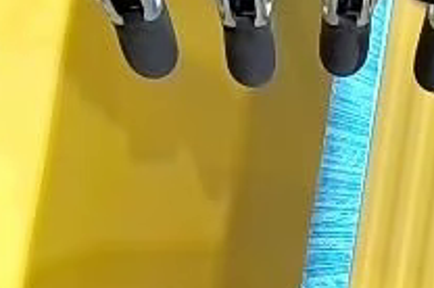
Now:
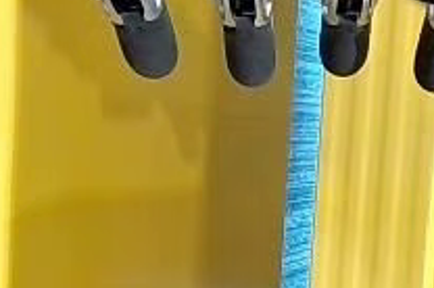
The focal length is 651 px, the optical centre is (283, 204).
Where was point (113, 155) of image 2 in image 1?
[137, 211]
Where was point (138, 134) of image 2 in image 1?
[164, 192]
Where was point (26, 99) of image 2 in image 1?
[58, 149]
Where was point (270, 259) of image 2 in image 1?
out of view
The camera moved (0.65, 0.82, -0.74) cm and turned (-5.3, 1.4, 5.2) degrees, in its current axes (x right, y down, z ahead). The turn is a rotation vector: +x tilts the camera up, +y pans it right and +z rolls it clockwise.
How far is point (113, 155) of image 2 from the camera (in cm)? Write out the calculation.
Same point in image 1: (137, 211)
Lens distortion: small
With the camera's turn undone = (137, 211) rotated by (5.3, -1.4, -5.2) degrees = (118, 165)
Disparity in y = 165 − 155 = 10 px
Pixels from centre = 165 − 204 = -39 px
Depth = (focal length × move down − pixels from centre × move ahead) ÷ disparity = (651 × 0.82 − (-39) × (-0.74)) ÷ 10 = (533.82 − 28.86) ÷ 10 = 504.96 ÷ 10 = 50.5 cm
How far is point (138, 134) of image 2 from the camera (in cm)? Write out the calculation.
Same point in image 1: (164, 192)
Lens distortion: small
With the camera's turn undone = (164, 192) rotated by (5.3, -1.4, -5.2) degrees = (143, 143)
Disparity in y = 143 − 134 = 9 px, too small to triangulate
Depth by eye ≈ 52.7 cm
